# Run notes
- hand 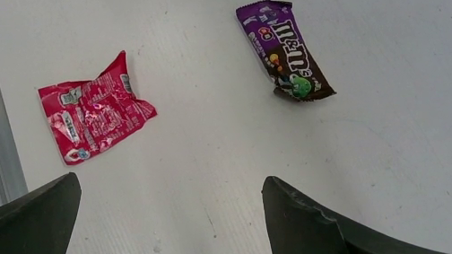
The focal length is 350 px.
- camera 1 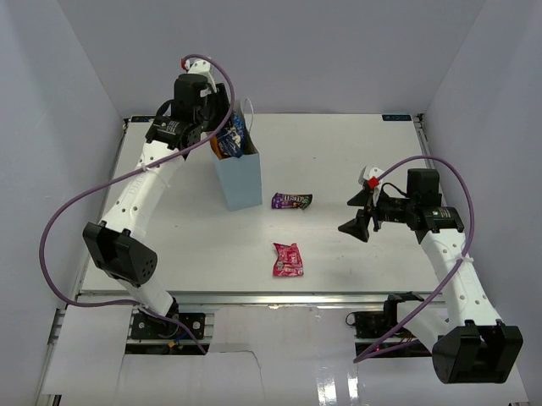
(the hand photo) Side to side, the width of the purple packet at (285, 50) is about 0.048 m.
